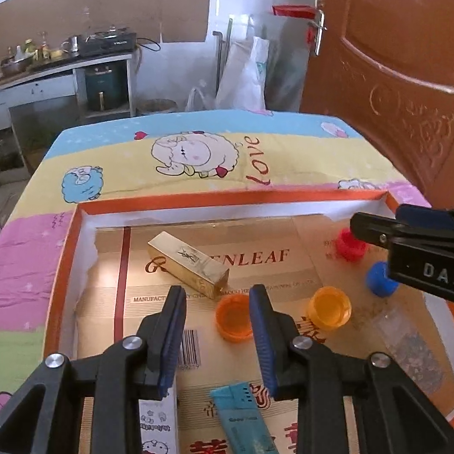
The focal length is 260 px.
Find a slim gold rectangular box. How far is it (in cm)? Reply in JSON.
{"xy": [188, 264], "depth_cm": 17.2}
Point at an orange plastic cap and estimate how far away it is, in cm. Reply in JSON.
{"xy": [233, 316], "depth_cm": 15.6}
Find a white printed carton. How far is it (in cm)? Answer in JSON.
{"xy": [159, 431], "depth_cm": 10.2}
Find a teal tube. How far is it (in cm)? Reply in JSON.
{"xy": [251, 435], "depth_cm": 10.4}
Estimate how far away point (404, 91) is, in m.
0.47
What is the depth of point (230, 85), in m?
1.31
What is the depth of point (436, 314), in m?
0.16
